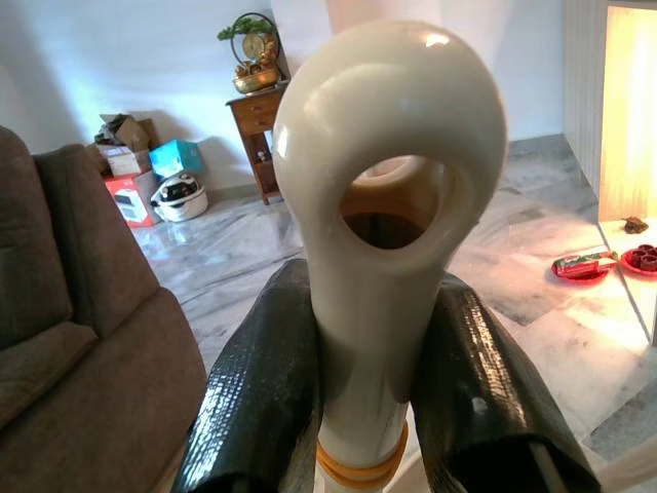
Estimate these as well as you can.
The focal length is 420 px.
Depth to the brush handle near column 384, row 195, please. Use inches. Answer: Around 2.7in.
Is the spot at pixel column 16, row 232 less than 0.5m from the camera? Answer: No
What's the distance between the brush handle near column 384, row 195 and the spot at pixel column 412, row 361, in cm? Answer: I get 3.0cm.
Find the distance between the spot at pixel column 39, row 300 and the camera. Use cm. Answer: Approximately 77.7cm.
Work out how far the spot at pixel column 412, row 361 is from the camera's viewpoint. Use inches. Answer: Looks like 2.9in.
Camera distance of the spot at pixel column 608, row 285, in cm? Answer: Looks like 123.5cm.
